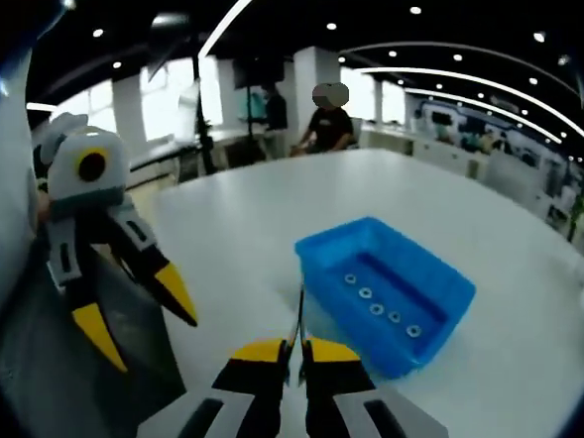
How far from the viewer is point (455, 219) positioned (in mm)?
373

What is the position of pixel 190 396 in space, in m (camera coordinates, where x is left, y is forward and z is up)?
(0.032, 0.042, -0.055)

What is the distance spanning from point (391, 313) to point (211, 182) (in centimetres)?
57.6

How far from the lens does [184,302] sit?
12.8cm

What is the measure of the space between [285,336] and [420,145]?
9.001 ft

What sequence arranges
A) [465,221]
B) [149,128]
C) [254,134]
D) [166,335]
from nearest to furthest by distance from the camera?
[166,335]
[465,221]
[254,134]
[149,128]

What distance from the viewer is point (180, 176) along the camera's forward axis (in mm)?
1824

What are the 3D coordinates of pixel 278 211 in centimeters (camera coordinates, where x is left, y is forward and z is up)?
(2.7, 40.6, 1.4)

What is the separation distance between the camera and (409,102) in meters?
4.422

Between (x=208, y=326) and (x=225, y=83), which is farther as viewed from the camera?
(x=225, y=83)

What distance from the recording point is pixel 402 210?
40.6cm

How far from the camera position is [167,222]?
0.386 meters

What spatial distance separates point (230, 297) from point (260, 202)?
10.15 inches

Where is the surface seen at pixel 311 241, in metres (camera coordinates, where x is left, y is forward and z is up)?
(-0.022, 0.227, -0.024)

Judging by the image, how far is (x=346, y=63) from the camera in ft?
11.960

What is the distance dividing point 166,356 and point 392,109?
19.629ft

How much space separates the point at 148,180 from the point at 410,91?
6.551 meters

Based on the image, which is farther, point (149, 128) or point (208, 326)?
point (149, 128)

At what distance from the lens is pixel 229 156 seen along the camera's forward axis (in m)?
2.445

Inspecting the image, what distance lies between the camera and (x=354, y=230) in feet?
0.848

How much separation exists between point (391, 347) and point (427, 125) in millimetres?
5175

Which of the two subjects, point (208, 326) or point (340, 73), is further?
point (340, 73)

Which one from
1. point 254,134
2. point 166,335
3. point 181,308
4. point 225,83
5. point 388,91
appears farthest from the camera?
point 388,91
